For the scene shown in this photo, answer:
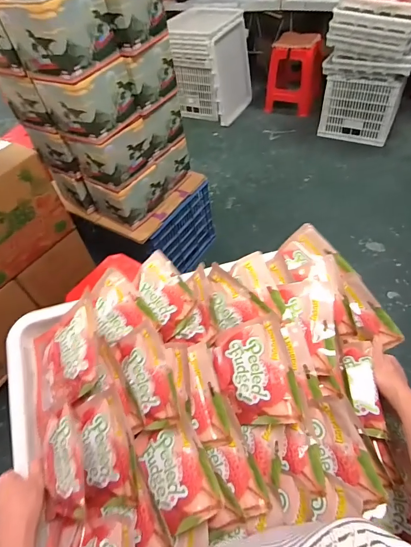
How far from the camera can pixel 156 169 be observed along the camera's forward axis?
1.476 metres

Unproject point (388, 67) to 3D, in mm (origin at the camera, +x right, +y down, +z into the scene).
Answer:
(1107, -1248, 2055)

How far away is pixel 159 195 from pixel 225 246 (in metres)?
0.591

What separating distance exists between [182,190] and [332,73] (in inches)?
57.17

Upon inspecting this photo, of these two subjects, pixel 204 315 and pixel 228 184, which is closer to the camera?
pixel 204 315

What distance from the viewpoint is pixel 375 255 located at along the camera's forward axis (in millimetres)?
1856

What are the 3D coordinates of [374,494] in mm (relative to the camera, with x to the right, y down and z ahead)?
(231, 302, 475)

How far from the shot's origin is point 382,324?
640 mm

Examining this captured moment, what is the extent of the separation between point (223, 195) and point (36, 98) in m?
1.302

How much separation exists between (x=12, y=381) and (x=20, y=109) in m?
1.106

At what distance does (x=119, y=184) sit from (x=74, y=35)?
1.602ft

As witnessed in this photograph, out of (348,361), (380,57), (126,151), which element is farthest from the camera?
(380,57)

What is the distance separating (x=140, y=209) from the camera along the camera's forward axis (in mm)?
1489

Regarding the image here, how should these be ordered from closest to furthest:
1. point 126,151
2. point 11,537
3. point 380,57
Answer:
point 11,537
point 126,151
point 380,57

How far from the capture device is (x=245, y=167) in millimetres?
2383

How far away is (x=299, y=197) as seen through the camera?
2.167 m

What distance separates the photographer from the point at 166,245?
1.654 meters

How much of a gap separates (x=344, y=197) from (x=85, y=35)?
5.262ft

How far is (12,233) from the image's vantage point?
4.175 ft

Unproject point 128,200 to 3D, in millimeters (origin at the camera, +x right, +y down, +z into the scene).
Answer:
(-319, -307, 1433)

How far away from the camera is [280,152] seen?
2.502 metres

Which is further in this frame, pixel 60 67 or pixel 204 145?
pixel 204 145

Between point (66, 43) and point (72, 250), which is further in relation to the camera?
point (72, 250)
